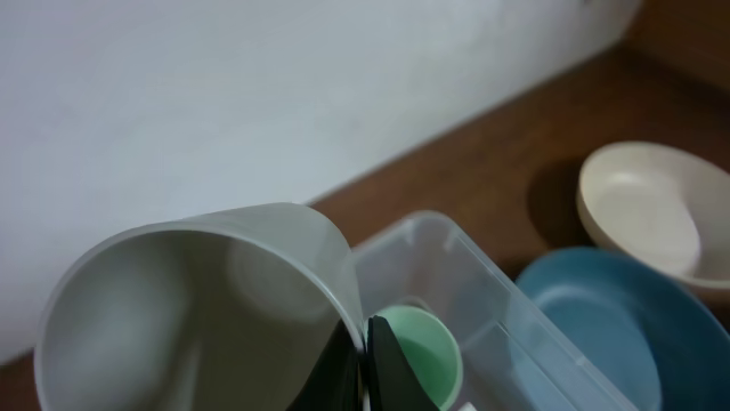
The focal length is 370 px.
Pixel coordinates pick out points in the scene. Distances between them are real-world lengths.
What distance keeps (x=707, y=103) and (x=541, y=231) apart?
0.443 meters

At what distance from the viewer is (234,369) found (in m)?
0.137

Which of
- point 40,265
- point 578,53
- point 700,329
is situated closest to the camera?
point 40,265

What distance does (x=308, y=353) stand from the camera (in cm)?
14.8

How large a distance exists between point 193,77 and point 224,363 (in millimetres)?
241

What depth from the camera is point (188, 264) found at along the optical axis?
132mm

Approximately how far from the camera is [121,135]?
0.290m

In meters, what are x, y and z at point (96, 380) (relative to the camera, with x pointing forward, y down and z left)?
(0.103, 0.049, 0.076)

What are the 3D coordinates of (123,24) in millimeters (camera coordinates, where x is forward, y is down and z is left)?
(245, -122, 162)

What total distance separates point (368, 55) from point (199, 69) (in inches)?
6.79

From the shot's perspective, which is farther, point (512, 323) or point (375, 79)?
point (375, 79)

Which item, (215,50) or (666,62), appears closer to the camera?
(215,50)

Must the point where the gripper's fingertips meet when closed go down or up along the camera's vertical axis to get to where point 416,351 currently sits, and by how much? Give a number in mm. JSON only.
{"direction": "down", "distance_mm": 80}

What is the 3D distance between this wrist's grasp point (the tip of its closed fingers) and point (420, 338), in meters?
0.207

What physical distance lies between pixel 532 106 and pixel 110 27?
584 millimetres

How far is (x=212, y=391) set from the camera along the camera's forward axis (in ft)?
0.422

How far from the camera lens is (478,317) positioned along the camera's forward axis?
321 mm

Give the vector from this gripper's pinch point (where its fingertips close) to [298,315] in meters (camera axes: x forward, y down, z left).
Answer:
(0.059, 0.012, 0.027)

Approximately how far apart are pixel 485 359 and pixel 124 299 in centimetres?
31.9

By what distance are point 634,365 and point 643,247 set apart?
0.155m

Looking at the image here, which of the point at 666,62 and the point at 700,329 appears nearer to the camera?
the point at 700,329

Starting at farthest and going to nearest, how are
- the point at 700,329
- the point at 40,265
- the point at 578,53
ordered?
the point at 578,53 > the point at 700,329 > the point at 40,265

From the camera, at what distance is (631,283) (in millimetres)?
392

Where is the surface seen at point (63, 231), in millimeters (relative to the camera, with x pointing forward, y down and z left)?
(312, 21, 258)

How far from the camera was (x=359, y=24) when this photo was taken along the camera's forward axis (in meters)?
0.355

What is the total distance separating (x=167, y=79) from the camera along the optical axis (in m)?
0.284

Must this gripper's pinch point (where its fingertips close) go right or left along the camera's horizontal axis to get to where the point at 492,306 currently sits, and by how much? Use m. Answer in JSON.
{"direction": "right", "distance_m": 0.103}
